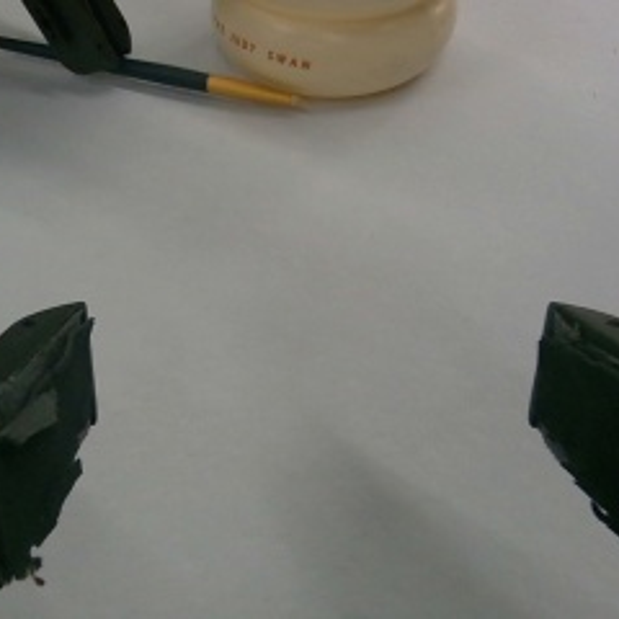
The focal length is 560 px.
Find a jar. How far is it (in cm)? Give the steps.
Location: (326, 47)
Endpoints: (220, 49), (442, 49)
Size in pixels = 442 − 220 = 222 px
Physical size ≈ 8.9 cm
Depth = focal length × physical size / size in pixels = 560 × 8.9 / 222 = 22.5 cm
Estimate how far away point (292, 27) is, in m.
0.205
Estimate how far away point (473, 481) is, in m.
0.138
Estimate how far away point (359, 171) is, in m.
0.205
